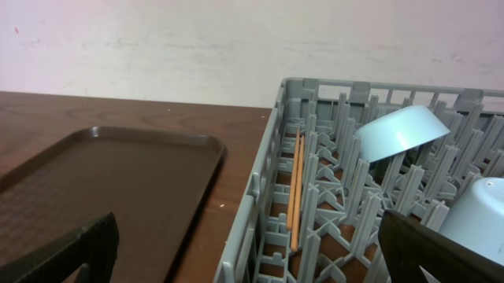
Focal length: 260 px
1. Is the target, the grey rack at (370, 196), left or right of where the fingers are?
Easy: right.
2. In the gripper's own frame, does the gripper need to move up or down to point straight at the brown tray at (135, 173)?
Move down.
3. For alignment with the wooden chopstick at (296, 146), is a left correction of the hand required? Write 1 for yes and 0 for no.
0
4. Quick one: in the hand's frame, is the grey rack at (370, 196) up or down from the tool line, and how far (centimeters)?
Go 6.8 centimeters down.
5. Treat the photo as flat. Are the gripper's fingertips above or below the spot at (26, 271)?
The gripper's fingertips appear above the spot at (26, 271) in the photo.
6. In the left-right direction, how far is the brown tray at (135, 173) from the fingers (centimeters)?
From here, 17.9 centimeters left.
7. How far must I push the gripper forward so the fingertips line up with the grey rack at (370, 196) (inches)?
Something like 4.5 inches.
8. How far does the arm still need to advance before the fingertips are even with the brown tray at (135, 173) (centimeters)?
26.6 centimeters ahead.
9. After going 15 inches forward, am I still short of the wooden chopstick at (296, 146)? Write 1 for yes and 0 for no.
0
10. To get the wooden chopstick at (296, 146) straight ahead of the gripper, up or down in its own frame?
Go down.
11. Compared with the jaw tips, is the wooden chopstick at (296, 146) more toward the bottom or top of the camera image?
The wooden chopstick at (296, 146) is closer to the top edge than the jaw tips.
